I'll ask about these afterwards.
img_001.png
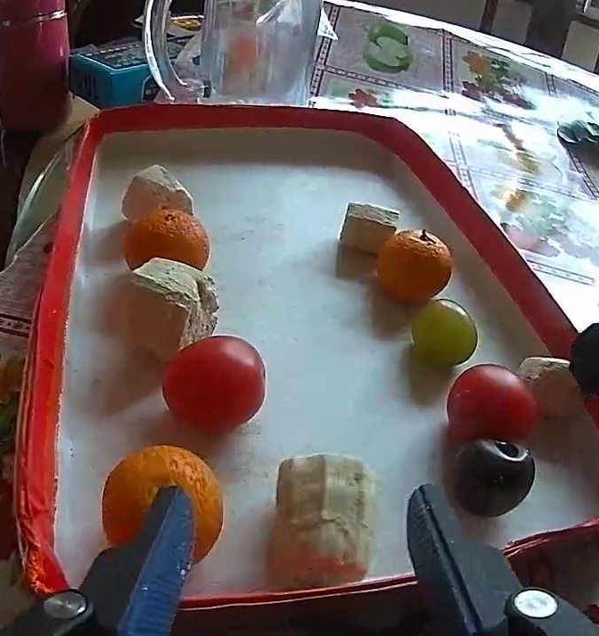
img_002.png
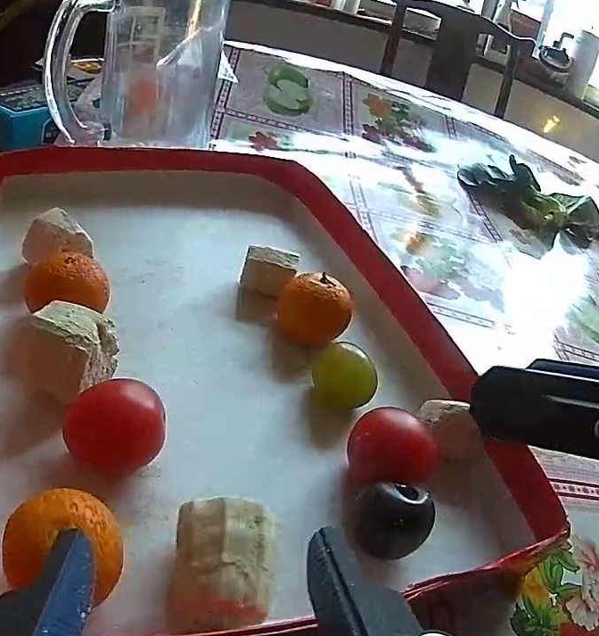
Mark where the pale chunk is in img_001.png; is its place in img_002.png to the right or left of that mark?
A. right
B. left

B

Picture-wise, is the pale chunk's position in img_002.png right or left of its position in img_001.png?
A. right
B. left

B

